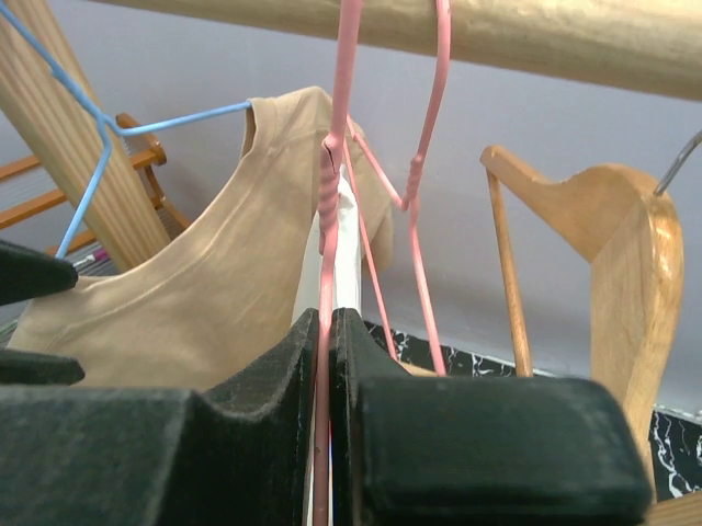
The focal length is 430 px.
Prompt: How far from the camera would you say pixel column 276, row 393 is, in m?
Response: About 0.073 meters

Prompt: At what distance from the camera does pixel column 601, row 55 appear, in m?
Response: About 0.123 meters

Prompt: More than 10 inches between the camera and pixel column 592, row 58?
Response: No

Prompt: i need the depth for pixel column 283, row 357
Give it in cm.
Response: About 9.6 centimeters

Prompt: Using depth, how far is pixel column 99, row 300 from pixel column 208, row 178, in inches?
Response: About 17.0 inches

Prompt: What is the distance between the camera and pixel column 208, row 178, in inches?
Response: About 26.0 inches

